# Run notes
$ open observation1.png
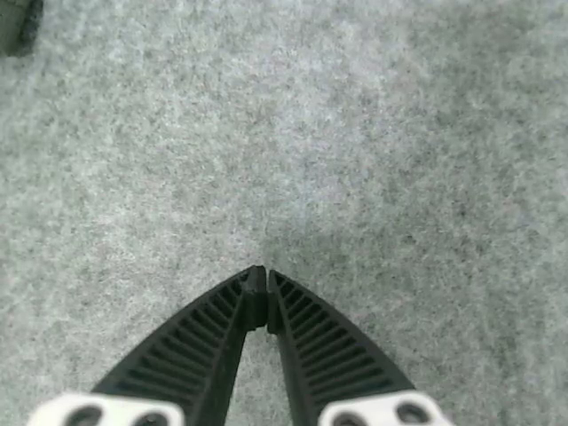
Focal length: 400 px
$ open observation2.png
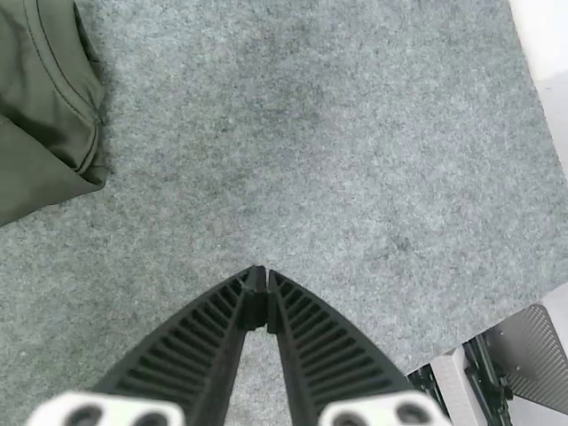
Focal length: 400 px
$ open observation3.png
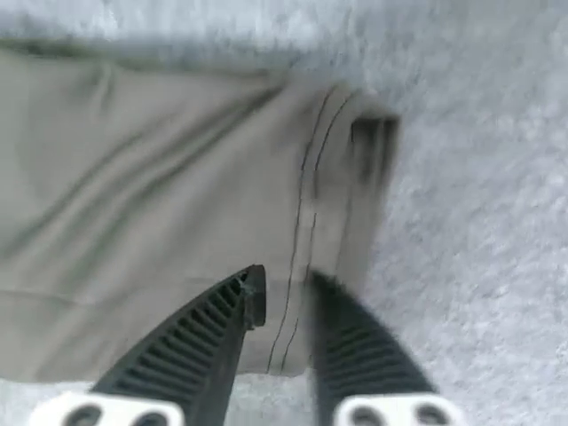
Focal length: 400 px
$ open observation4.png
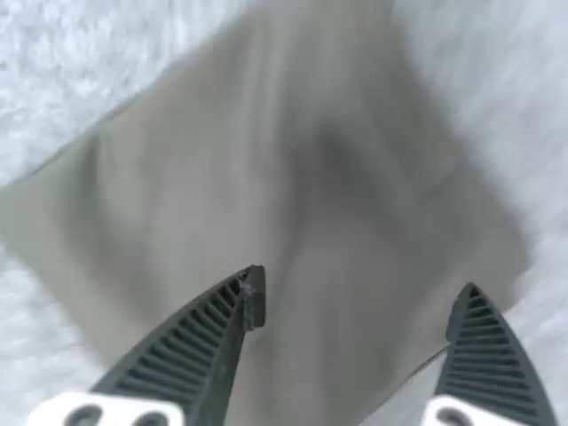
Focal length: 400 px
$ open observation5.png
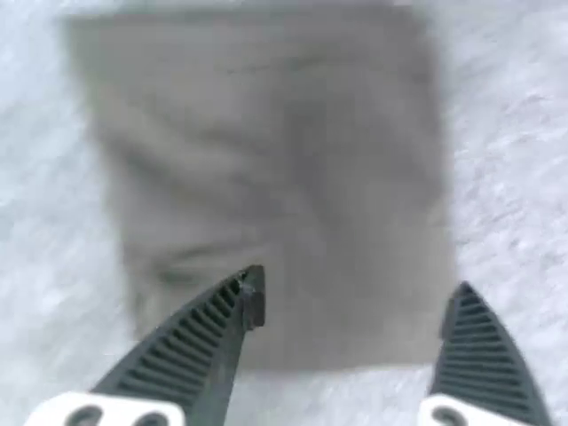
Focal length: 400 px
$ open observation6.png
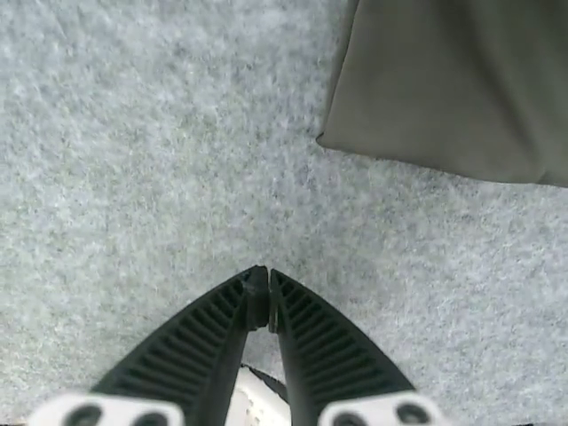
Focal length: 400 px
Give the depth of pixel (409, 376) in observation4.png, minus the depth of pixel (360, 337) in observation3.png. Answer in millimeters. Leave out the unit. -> 86
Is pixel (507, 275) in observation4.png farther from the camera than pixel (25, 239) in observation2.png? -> no
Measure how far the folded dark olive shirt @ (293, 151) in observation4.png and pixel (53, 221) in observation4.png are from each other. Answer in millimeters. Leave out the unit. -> 105
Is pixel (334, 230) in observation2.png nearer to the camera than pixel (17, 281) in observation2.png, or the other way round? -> pixel (17, 281) in observation2.png
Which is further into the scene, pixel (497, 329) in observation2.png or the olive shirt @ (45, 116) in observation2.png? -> pixel (497, 329) in observation2.png
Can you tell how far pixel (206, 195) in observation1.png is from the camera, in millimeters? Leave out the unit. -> 140
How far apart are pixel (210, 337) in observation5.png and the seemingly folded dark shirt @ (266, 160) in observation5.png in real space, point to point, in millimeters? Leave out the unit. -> 108
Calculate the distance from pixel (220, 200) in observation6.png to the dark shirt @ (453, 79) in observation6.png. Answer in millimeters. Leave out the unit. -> 131
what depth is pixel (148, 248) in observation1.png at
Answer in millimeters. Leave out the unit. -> 139
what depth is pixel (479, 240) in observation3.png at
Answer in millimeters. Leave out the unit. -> 195
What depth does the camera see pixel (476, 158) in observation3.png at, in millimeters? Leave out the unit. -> 179
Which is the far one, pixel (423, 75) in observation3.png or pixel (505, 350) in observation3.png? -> pixel (505, 350) in observation3.png
